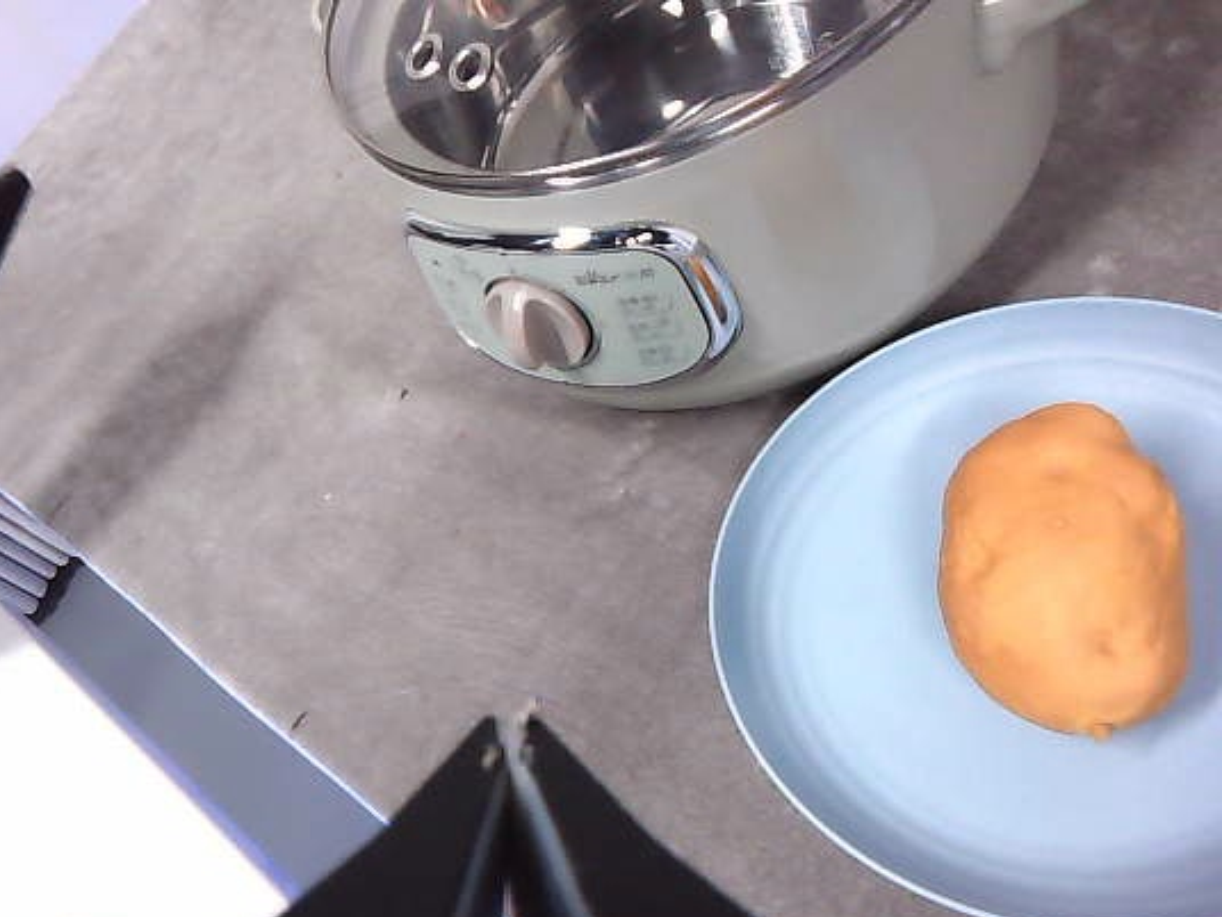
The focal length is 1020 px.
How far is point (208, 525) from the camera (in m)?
0.490
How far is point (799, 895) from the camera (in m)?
0.312
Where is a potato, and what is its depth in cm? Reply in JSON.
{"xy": [1063, 557], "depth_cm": 26.6}
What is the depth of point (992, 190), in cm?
33.6
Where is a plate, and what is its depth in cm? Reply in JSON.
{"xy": [1017, 822], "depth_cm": 29.2}
